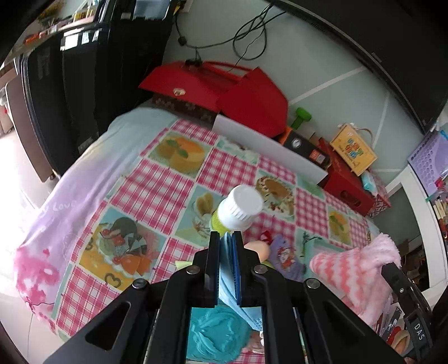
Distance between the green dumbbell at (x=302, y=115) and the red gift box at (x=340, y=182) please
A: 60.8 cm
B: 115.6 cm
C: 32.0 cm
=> C
